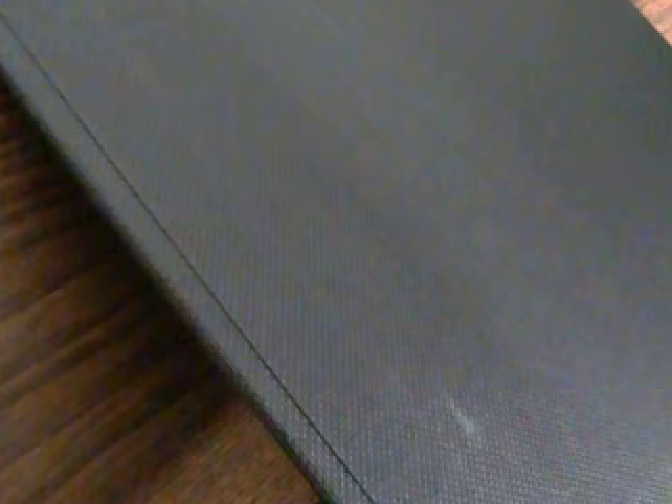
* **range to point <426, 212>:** 0.116 m
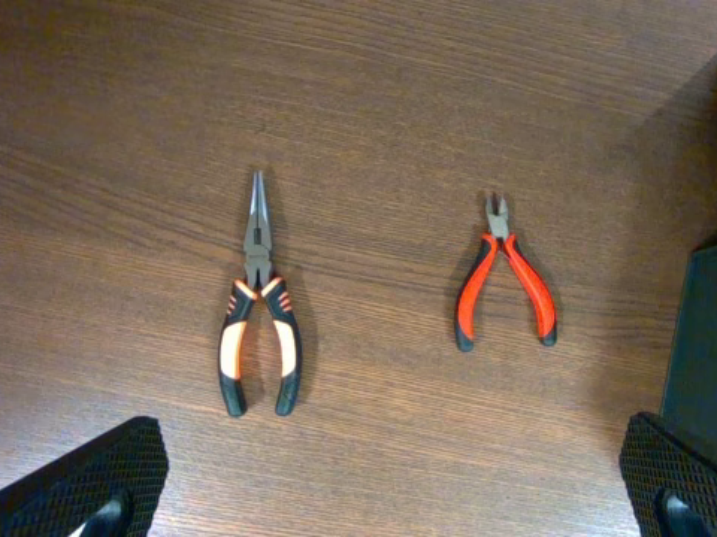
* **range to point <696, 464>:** 0.069 m
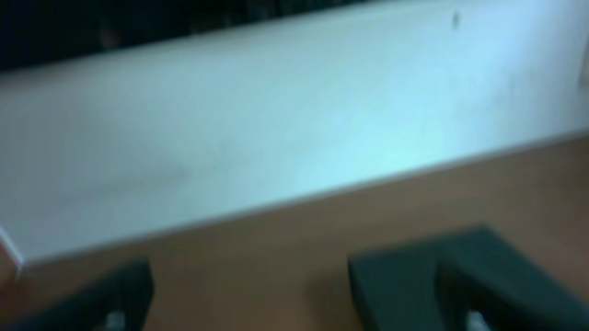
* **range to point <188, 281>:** 0.512 m
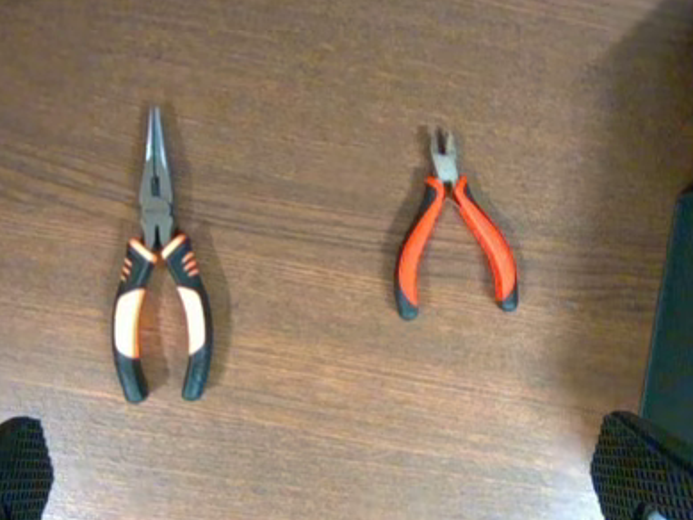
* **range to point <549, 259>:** 0.347 m
